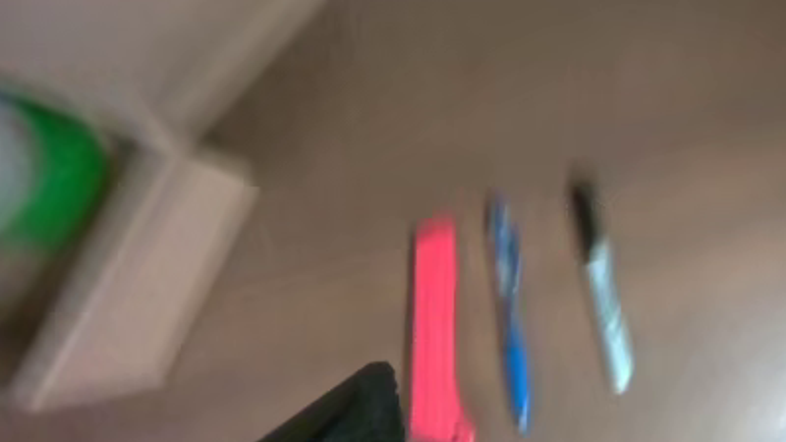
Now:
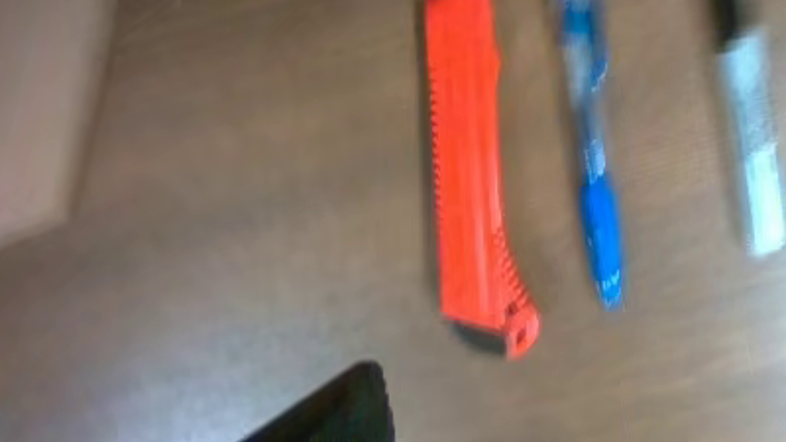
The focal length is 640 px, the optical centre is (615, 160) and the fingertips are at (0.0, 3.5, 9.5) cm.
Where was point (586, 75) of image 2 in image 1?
[508, 279]
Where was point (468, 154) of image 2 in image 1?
[435, 323]
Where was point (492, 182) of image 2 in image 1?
[449, 344]
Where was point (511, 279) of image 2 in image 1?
[459, 411]
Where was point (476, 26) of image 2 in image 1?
[445, 247]
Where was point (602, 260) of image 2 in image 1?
[517, 396]
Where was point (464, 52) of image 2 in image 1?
[437, 262]
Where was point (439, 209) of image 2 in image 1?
[414, 363]
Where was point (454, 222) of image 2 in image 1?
[424, 371]
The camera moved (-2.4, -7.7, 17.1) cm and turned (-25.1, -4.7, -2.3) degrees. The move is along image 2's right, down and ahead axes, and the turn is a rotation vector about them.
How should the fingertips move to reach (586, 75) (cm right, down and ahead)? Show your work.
Match in image 1: (508, 279)
Lens distortion: small
With the camera's turn undone = (508, 279) rotated by (25.1, 4.7, 2.3) degrees = (562, -10)
Shift in y = -10 - 75 = -85 px
Pixels from centre = -10 - 160 = -170 px
Depth = (focal length * move down - pixels from centre * move ahead) / shift = (640 * (-7.7) - (-170) * 17.1) / (-85) = (-4928 - (-2907)) / (-85) = -2021 / (-85) = 23.8 cm
Right of the camera = (x - centre x) * depth / focal length = (586 - 615) * 23.8 / 640 = -1.1 cm
Down from the camera = (y - centre y) * depth / focal length = (75 - 160) * 23.8 / 640 = -3.2 cm
Offset = (right, down, depth) - fingertips = (-1.1, -3.2, 23.8) - (0.0, 3.5, 9.5) = (-1.1, -6.7, 14.3) cm
Between the fingers? no
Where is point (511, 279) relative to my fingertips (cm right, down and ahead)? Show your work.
Match in image 1: (459, 411)
Lens distortion: small
With the camera's turn undone = (459, 411) rotated by (25.1, 4.7, 2.3) degrees = (519, 112)
Shift in y = 112 - 279 = -167 px
Pixels from centre = 112 - 160 = -48 px
Depth = (focal length * move down - pixels from centre * move ahead) / shift = (640 * (-7.7) - (-48) * 17.1) / (-167) = (-4928 - (-820.8)) / (-167) = -4107.2 / (-167) = 24.6 cm
Right of the camera = (x - centre x) * depth / focal length = (511 - 615) * 24.6 / 640 = -4.0 cm
Down from the camera = (y - centre y) * depth / focal length = (279 - 160) * 24.6 / 640 = 4.6 cm
Offset = (right, down, depth) - fingertips = (-4.0, 4.6, 24.6) - (0.0, 3.5, 9.5) = (-4.0, 1.1, 15.1) cm
Between the fingers? no
